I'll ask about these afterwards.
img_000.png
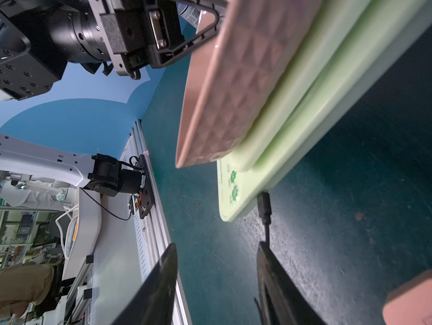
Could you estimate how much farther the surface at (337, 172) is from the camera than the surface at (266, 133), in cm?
10.7 centimetres
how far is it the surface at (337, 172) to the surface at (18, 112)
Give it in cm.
89.3 centimetres
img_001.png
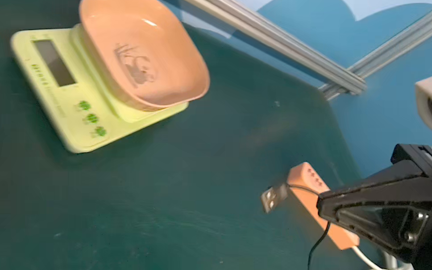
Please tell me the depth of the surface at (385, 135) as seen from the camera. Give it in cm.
74.6 centimetres
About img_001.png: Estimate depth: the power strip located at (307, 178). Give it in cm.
50.2 centimetres
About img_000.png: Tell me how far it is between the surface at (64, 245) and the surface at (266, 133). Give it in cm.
106.0 centimetres
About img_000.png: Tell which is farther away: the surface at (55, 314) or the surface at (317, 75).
the surface at (55, 314)
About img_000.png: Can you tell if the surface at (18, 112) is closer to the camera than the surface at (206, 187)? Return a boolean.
false
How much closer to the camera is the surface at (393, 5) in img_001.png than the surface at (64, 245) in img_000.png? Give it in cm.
18.0 centimetres
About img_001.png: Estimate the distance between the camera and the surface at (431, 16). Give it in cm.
66.7 centimetres
